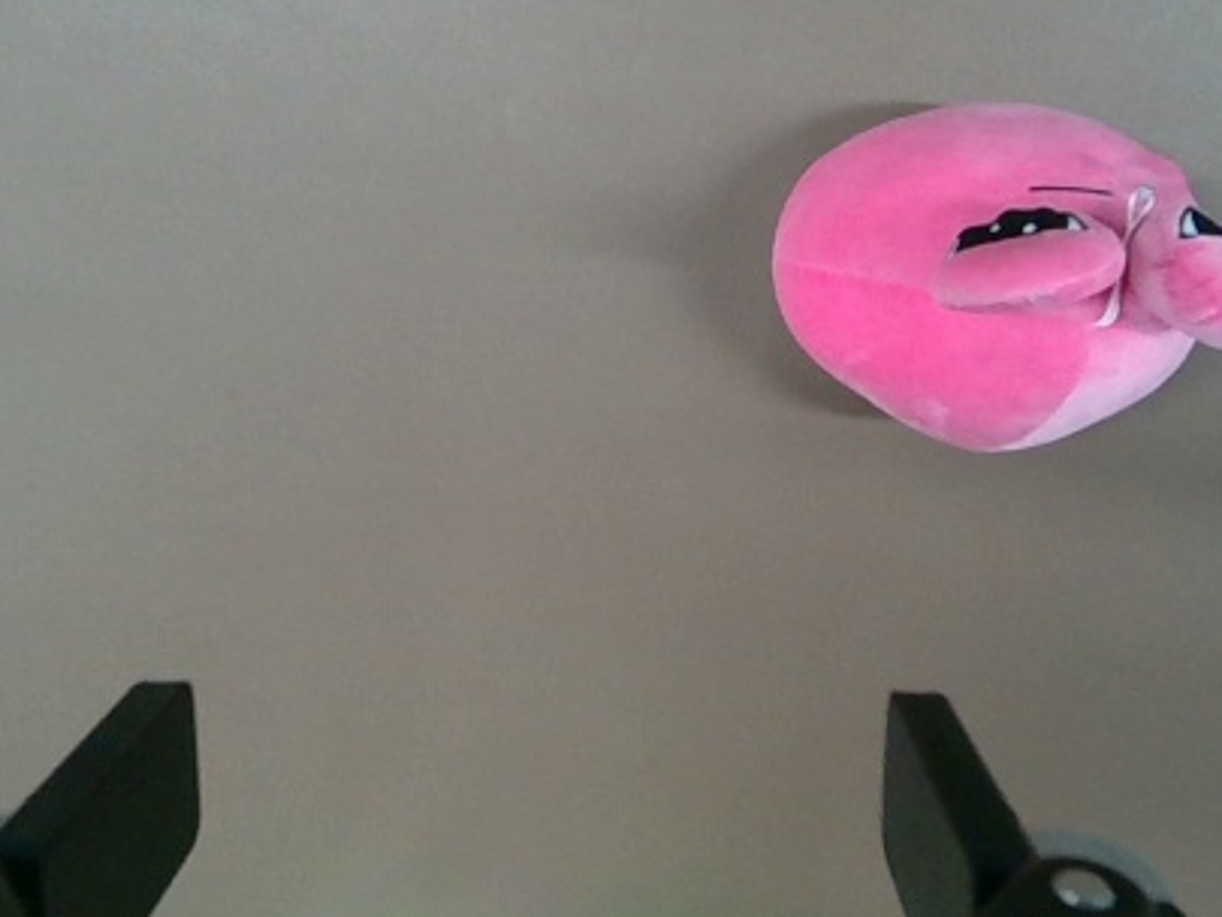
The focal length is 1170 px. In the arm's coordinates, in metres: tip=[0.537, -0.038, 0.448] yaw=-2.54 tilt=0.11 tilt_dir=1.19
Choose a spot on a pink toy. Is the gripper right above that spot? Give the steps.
Pink toy: at (1000, 266)
Going straight down, the gripper lands at: (672, 318)
Error right in the image ≈ 0.121 m
Error up in the image ≈ 0.042 m
Image right, in the arm's axes = (cos(yaw), sin(yaw)) = (cos(-2.54), sin(-2.54)) = (-0.824, -0.566)
Image up, in the arm's axes = (-sin(yaw), cos(yaw)) = (0.566, -0.824)
Move = error right · image right + error up · image up = 0.121 · (-0.824, -0.566) + 0.042 · (0.566, -0.824) = (-0.076, -0.103) m
Target = tip + move = (0.537, -0.038) + (-0.076, -0.103) = (0.461, -0.141) m
Distance to move = √((-0.076)² + (-0.103)²) = 0.128 m
Lined up (within 0.02 m)? 0.128 ≥ 0.02, so no
